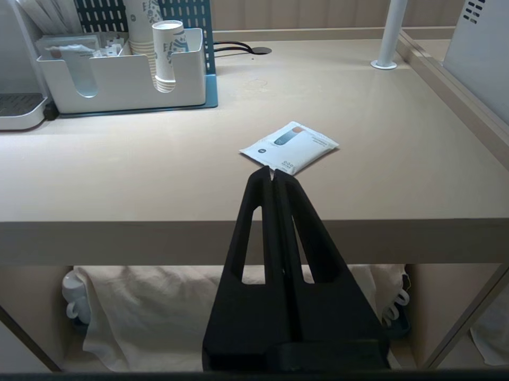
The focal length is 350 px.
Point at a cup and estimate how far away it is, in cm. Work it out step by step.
Pixel: (167, 29)
Endpoints: (155, 51), (187, 48)
Apparent span = sqrt((187 - 155)**2 + (51 - 48)**2) = 32 px
Real span ~ 5.7 cm
Depth = focal length * real span / apparent span = 350 * 5.7 / 32 = 62.3 cm
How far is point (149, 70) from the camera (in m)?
0.619
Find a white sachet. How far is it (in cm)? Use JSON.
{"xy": [292, 147], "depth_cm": 55.1}
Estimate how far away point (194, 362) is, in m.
0.801
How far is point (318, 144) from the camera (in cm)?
55.2
